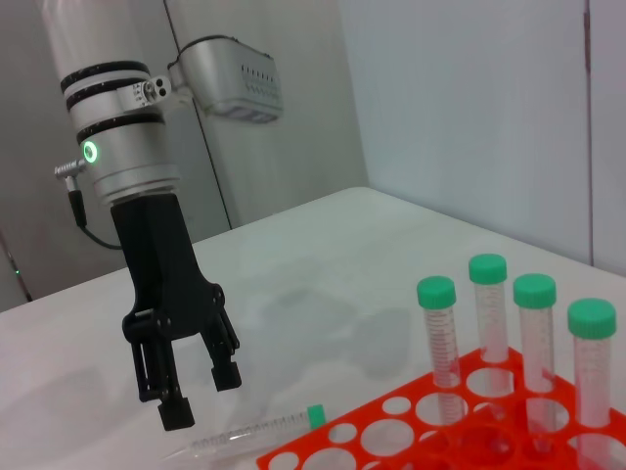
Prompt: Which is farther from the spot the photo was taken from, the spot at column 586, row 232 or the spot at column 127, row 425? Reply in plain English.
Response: Looking at the spot at column 586, row 232 and the spot at column 127, row 425, the one further back is the spot at column 586, row 232.

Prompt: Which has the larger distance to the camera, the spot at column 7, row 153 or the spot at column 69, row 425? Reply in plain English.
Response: Between the spot at column 7, row 153 and the spot at column 69, row 425, the greater distance from the camera belongs to the spot at column 7, row 153.

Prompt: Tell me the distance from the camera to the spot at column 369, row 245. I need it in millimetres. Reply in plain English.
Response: The distance from the camera to the spot at column 369, row 245 is 740 mm.

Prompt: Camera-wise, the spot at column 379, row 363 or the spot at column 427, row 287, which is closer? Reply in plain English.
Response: Looking at the spot at column 379, row 363 and the spot at column 427, row 287, the camera sits closer to the spot at column 427, row 287.

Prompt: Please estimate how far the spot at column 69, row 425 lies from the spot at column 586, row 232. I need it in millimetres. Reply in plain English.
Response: The actual distance between the spot at column 69, row 425 and the spot at column 586, row 232 is close to 505 mm.

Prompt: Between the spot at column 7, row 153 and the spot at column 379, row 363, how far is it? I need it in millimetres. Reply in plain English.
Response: distance from the spot at column 379, row 363 to the spot at column 7, row 153 is roughly 1871 mm

